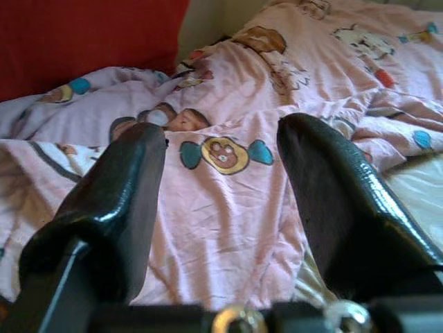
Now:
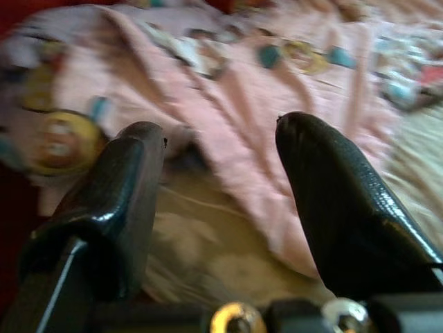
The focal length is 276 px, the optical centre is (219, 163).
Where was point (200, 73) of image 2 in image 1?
hidden
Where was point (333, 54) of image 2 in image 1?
[256, 149]
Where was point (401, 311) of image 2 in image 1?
on the gripper
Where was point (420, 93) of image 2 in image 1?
hidden
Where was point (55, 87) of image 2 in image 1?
out of view
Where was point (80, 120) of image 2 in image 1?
out of view
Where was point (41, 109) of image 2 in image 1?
out of view
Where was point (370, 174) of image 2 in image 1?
on the gripper
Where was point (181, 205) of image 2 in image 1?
out of view
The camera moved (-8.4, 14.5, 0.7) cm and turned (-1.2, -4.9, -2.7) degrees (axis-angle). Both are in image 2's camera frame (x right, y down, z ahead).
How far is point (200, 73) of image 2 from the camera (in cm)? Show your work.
Match in image 1: hidden, so can't triangulate
Depth ≈ 36.2 cm
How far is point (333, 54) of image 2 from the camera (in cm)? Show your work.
Match in image 1: (256, 149)
Lens distortion: small
Corrected for the turn = (256, 149) rotated by (1.2, 4.9, 2.7) degrees = (281, 145)
Parallax in y = 145 − 54 = 91 px
Pixels from centre = 145 − 163 = -18 px
Depth = (focal length × move down − pixels from centre × move ahead) ÷ parallax = (276 × 14.5 − (-18) × 0.7) ÷ 91 = (4002 − (-12.6)) ÷ 91 = 4014.6 ÷ 91 = 44.1 cm
